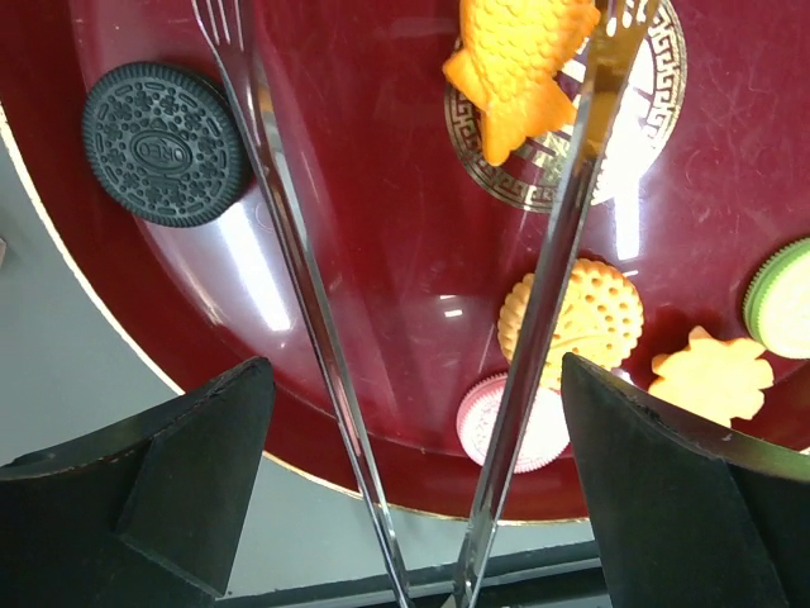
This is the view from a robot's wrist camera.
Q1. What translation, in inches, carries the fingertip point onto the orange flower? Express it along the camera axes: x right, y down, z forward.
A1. (4.1, 0.2, 0.8)

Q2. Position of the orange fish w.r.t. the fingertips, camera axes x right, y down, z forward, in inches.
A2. (1.0, -3.1, -1.0)

